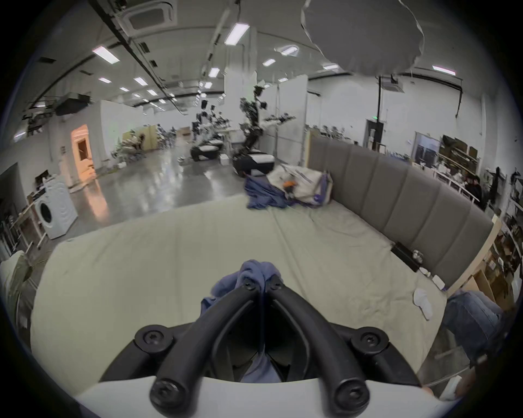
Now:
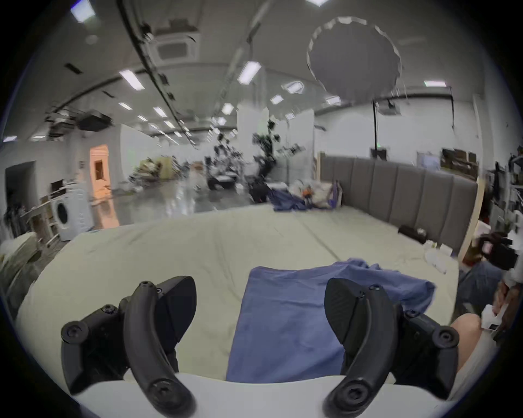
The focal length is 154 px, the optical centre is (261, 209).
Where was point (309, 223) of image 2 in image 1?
[285, 232]
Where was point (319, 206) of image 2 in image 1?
[302, 202]
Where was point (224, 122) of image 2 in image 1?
[211, 87]
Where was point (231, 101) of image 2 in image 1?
[218, 64]
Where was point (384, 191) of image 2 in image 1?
[383, 197]
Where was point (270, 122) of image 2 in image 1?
[258, 88]
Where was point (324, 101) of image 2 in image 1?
[321, 68]
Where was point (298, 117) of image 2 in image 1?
[290, 81]
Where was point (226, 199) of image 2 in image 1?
[210, 172]
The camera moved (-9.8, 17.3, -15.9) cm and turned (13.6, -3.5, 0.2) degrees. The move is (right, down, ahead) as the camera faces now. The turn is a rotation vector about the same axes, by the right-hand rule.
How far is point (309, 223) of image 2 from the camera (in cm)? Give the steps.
Same point in image 1: (285, 232)
Lens distortion: small
Without the rotation = (285, 232) rotated by (-13.6, 3.5, -0.2) degrees = (297, 272)
Shift in y = 272 - 223 = 49 px
Pixels from centre = 272 - 209 = 63 px
Depth = (focal length * move down - pixels from centre * move ahead) / shift = (154 * 17.3 - 63 * (-15.9)) / 49 = (2664.2 - (-1001.7)) / 49 = 3665.9 / 49 = 74.8 cm
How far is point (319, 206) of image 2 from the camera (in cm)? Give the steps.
Same point in image 1: (302, 202)
Lens distortion: small
Without the rotation = (302, 202) rotated by (-13.6, 3.5, -0.2) degrees = (313, 239)
Shift in y = 239 - 206 = 33 px
Pixels from centre = 239 - 209 = 30 px
Depth = (focal length * move down - pixels from centre * move ahead) / shift = (154 * 17.3 - 30 * (-15.9)) / 33 = (2664.2 - (-477)) / 33 = 3141.2 / 33 = 95.2 cm
